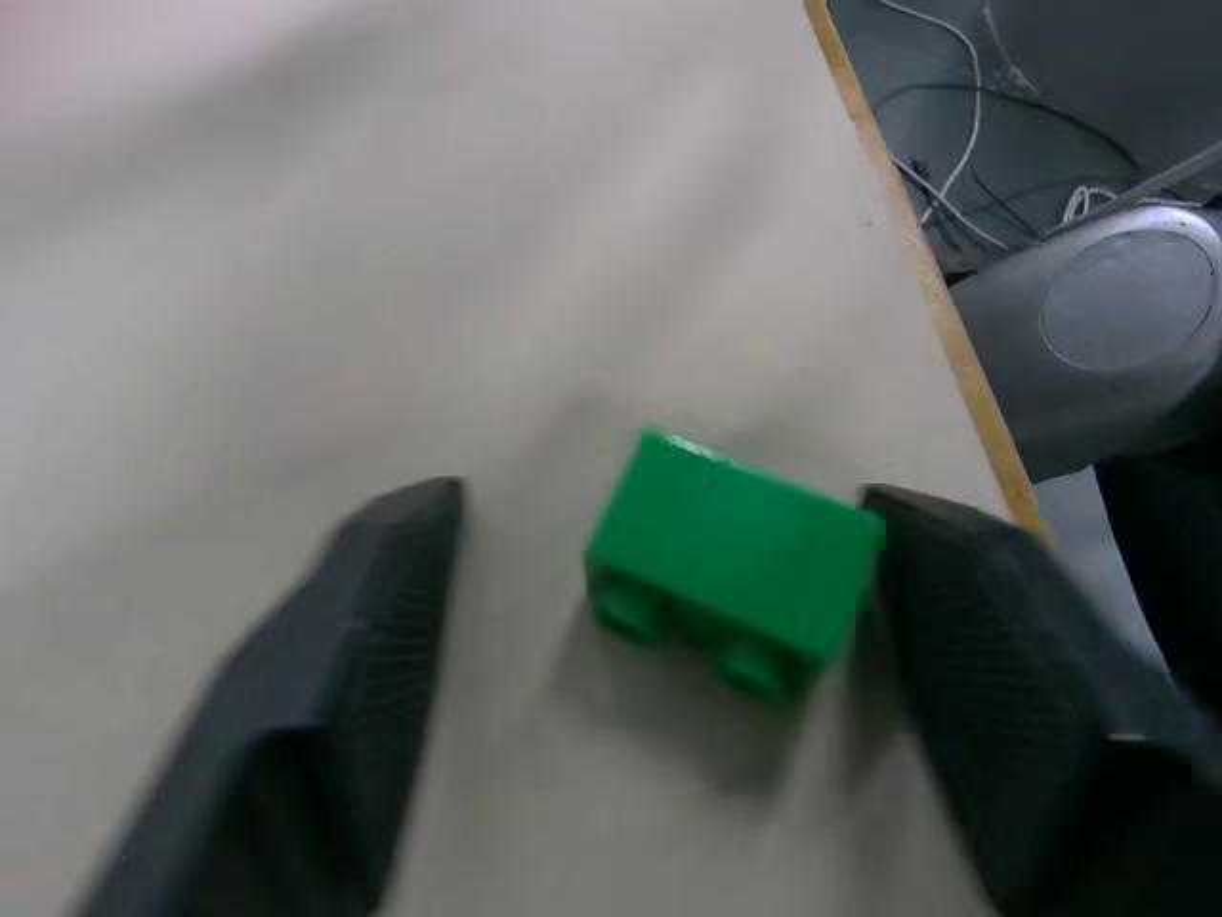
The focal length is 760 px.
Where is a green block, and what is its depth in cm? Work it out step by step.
Pixel: (718, 554)
Edge pixels: (604, 516), (851, 621)
Apparent size = √((851 − 604)² + (621 − 516)²) = 268 px
Physical size ≈ 2.9 cm
Distance = focal length × physical size / apparent size = 760 × 2.9 / 268 = 8.2 cm
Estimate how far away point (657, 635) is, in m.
0.09
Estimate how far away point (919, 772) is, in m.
0.09
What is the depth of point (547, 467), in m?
0.10
